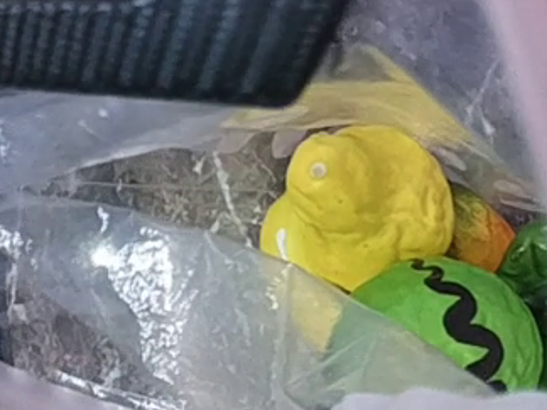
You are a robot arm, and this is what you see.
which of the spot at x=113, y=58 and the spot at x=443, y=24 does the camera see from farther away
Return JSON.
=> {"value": "spot at x=443, y=24"}
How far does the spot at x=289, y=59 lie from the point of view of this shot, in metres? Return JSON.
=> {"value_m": 0.046}
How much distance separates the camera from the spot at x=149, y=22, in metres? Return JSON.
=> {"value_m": 0.045}
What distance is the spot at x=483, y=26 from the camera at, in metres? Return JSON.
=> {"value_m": 0.353}
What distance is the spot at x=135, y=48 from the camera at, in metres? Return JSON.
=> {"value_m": 0.047}
